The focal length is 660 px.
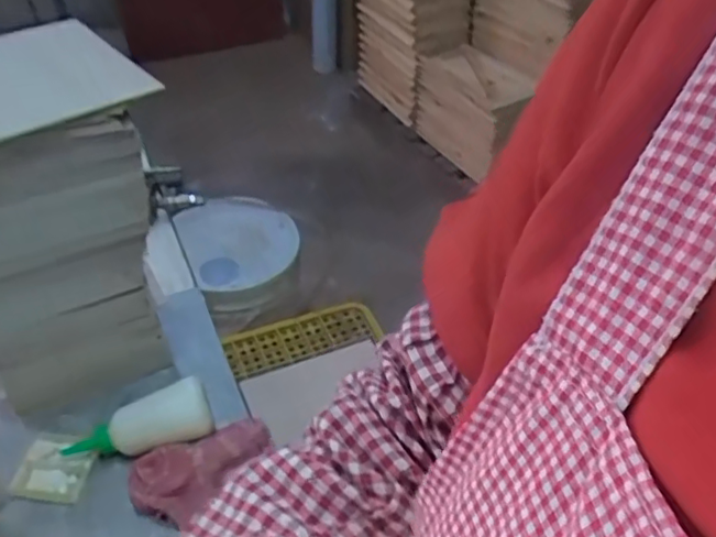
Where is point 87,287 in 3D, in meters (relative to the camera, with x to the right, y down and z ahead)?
(-0.272, 0.019, 0.669)

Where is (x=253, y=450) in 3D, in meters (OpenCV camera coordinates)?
(-0.111, 0.194, 0.706)

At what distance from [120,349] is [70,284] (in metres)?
0.121

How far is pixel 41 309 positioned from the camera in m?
0.660

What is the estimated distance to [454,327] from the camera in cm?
28.8

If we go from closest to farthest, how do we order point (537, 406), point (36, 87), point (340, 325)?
1. point (537, 406)
2. point (36, 87)
3. point (340, 325)

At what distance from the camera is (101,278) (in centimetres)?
67.1

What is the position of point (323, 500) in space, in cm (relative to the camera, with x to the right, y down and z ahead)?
(-1.5, 10.1, 29.1)

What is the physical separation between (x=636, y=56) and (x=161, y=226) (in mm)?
894

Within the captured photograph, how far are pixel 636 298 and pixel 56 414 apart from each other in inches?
28.92

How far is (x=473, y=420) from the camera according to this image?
0.200m

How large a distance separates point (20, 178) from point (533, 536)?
51.4cm

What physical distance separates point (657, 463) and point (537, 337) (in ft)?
0.159

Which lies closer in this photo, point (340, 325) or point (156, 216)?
point (156, 216)

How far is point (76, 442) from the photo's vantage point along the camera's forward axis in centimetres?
69.5

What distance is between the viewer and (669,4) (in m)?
0.184

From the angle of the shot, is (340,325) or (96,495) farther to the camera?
(340,325)

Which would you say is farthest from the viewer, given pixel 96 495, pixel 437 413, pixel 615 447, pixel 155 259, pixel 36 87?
pixel 155 259

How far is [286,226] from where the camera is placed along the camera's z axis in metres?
1.553

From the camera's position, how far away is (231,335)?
1362 millimetres

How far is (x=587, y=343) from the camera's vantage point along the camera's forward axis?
0.170 m

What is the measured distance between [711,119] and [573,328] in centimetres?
6.2

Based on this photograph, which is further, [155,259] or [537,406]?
[155,259]
